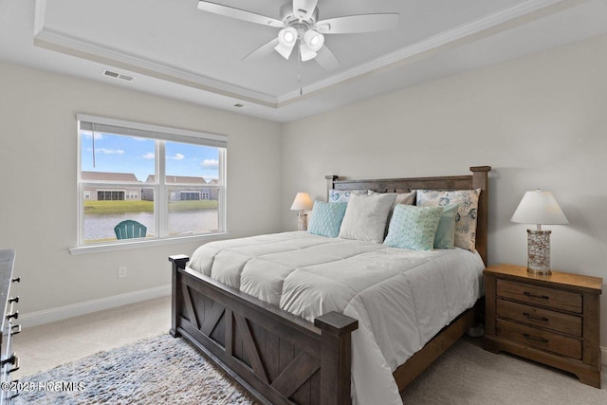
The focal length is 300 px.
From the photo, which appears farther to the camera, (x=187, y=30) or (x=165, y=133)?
(x=165, y=133)

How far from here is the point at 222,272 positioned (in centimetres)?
228

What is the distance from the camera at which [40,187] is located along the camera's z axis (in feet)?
9.85

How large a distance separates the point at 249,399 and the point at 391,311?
1056 mm

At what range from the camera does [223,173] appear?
4508mm

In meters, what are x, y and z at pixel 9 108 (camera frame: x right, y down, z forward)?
(-2.74, -0.88, 2.84)

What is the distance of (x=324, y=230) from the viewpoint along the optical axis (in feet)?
11.1

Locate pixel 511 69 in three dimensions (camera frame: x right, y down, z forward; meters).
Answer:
(1.89, -1.21, 2.76)

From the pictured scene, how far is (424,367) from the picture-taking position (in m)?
1.90

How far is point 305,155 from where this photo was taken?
4.78m

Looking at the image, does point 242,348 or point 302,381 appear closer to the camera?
point 302,381

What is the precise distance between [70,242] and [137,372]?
1.80m

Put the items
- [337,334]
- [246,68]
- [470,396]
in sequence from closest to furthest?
[337,334]
[470,396]
[246,68]

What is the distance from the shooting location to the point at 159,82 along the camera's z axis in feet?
10.9

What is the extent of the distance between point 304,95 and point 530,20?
2.35 meters

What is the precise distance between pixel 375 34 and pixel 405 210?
5.04ft

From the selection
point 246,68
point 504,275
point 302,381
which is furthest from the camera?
point 246,68

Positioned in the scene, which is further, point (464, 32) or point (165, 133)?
point (165, 133)

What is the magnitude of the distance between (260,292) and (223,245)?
0.87m

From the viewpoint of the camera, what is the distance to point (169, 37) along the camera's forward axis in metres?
2.62

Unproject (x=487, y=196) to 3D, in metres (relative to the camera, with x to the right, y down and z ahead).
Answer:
(1.71, -0.05, 2.83)

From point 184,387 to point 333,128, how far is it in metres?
3.50

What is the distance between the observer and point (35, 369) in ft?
7.25
